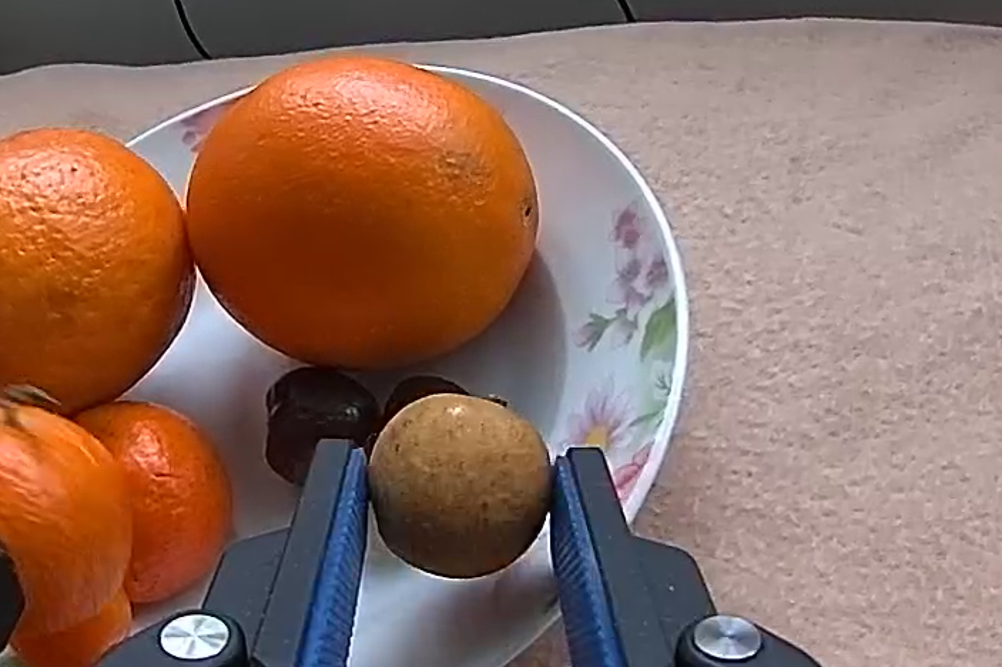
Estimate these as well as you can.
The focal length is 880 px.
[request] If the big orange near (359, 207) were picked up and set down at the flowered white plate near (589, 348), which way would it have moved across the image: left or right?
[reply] right
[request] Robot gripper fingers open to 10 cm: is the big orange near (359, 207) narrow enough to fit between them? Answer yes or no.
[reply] Yes
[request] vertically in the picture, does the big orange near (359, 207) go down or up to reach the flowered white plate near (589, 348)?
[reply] down
